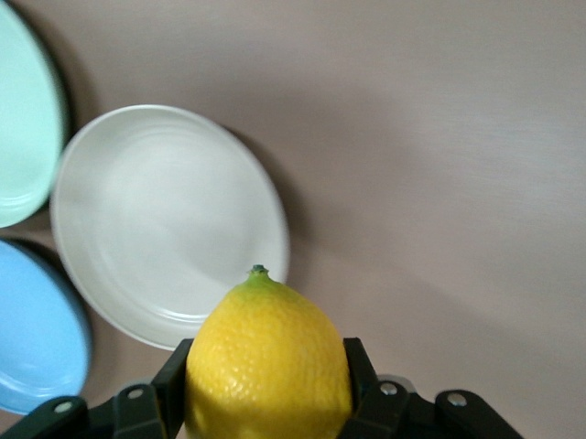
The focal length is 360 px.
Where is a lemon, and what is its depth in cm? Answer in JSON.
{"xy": [267, 377], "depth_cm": 10.9}
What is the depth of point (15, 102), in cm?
28.9
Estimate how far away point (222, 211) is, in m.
0.272
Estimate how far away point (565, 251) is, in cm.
23.5
